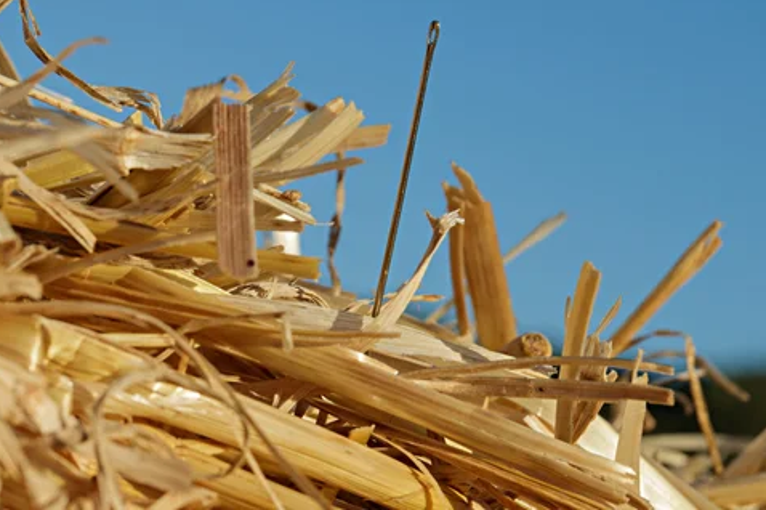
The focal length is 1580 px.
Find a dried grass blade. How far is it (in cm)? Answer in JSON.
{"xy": [484, 268], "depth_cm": 22.1}
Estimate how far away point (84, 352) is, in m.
0.148
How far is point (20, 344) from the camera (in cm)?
14.4
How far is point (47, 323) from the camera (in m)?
0.147
